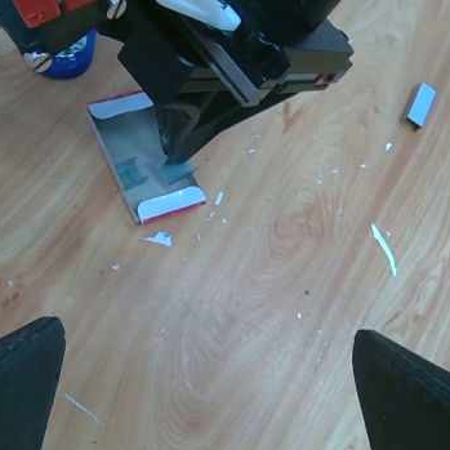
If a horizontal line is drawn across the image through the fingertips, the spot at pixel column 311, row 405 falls below it.
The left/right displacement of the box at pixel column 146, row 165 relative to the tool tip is 0.036m left.
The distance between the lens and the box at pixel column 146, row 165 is 0.274m.
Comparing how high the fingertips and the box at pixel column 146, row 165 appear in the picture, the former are lower.
